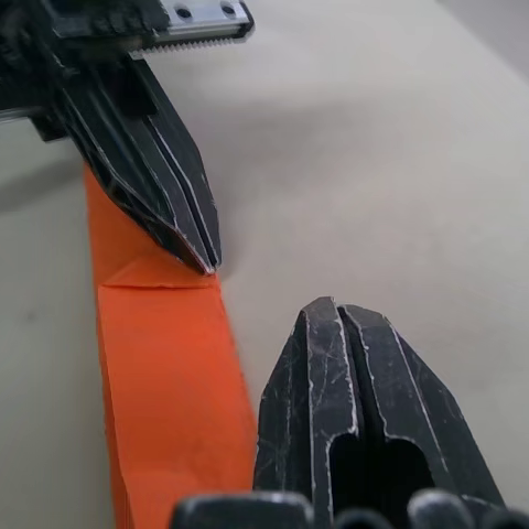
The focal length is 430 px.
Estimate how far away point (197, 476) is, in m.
0.100
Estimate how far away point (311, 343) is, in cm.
7.4
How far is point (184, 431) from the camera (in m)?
0.107
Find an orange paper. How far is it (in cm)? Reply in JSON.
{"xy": [179, 416], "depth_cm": 10.9}
